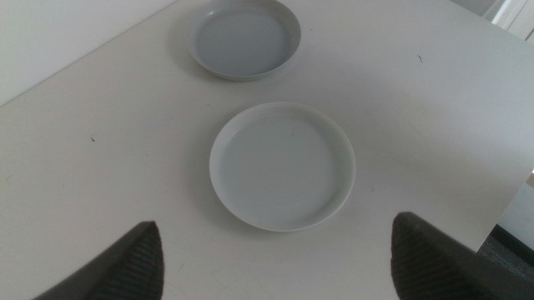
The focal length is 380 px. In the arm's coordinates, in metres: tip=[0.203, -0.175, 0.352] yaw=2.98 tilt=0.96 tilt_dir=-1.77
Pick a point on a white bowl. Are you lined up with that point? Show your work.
White bowl: at (282, 165)
Spot straight below the gripper: below the picture
Offset right in the picture ≈ 0.029 m
Offset up in the picture ≈ 0.227 m
Picture right, in the arm's axes = (cos(yaw), sin(yaw)) = (cos(2.98), sin(2.98)) = (-0.987, 0.161)
Picture up, in the arm's axes = (-sin(yaw), cos(yaw)) = (-0.161, -0.987)
Move = offset right × picture right + offset up × picture up = 0.029 × (-0.987, 0.161) + 0.227 × (-0.161, -0.987) = (-0.065, -0.219) m
Goal = tip + move = (0.203, -0.175) + (-0.065, -0.219) = (0.138, -0.394) m
Distance to move = √((-0.065)² + (-0.219)²) = 0.228 m
Lined up (within 0.02 m)? 0.228 ≥ 0.02, so no
